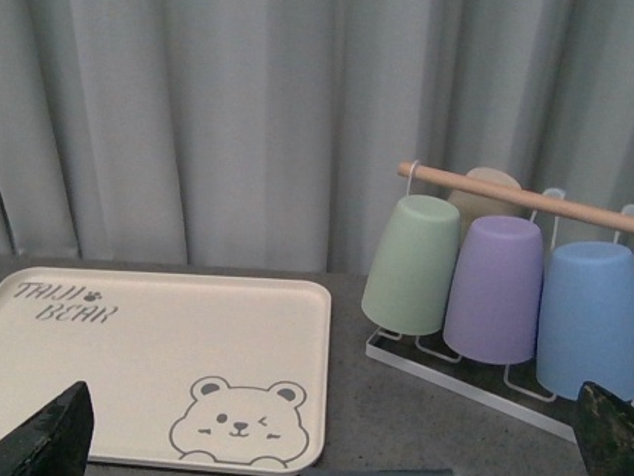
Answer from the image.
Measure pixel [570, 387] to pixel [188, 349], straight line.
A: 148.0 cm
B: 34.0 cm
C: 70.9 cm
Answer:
B
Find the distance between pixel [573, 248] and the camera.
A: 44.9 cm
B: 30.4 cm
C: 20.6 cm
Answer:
A
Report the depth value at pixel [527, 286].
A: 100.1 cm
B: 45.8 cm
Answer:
B
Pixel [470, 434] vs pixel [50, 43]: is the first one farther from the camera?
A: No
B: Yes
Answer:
A
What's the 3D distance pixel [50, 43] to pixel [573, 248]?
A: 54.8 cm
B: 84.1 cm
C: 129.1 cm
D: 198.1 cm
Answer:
A
